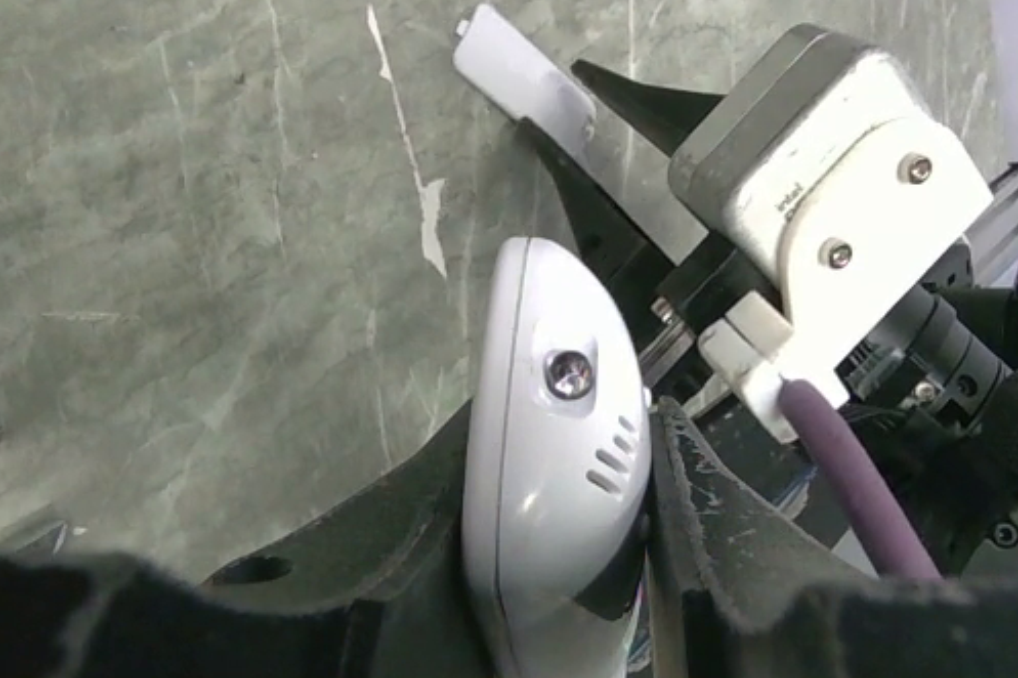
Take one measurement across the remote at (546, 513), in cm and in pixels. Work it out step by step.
Physical size ≈ 2.0 cm
Opposite edges: (464, 507), (637, 521)
Size in the image = √((637 − 464)² + (521 − 507)²) = 174 px
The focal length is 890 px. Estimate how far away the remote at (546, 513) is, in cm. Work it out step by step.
Distance from the camera = focal length × physical size / size in the image = 890 × 2.0 / 174 = 10.2 cm
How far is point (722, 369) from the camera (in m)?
0.144
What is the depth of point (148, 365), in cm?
21.9
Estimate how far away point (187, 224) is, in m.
0.227
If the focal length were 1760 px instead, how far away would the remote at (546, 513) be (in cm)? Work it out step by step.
Distance from the camera = focal length × physical size / size in the image = 1760 × 2.0 / 174 = 20.2 cm
